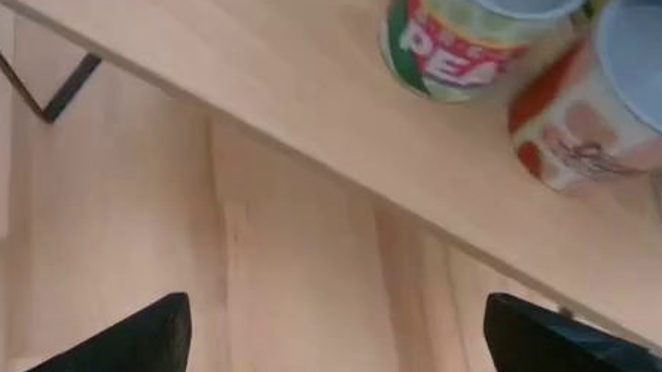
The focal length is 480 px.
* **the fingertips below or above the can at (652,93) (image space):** below
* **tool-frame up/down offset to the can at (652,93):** 4.1 centimeters up
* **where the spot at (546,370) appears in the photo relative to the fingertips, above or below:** below
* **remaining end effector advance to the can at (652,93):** 7.5 centimeters
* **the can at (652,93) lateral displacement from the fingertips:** 11.1 centimeters to the right
